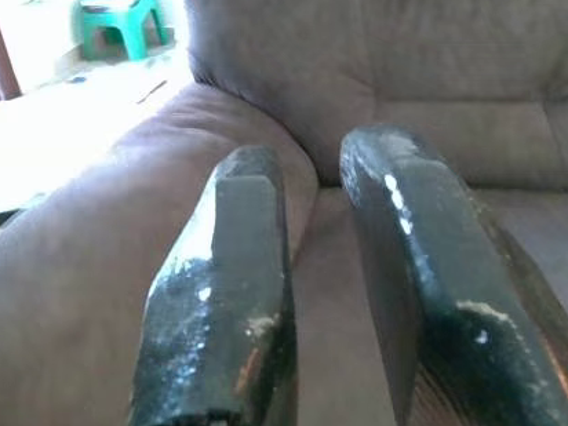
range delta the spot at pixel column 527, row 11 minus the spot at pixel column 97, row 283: 27.8 cm
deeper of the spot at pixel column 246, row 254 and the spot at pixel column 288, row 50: the spot at pixel column 288, row 50
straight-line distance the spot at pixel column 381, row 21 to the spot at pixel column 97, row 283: 52.7 cm
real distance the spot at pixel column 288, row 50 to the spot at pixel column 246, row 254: 75.2 cm
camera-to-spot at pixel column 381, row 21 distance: 75.2 cm
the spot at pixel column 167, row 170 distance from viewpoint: 60.4 cm
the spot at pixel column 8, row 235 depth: 50.2 cm
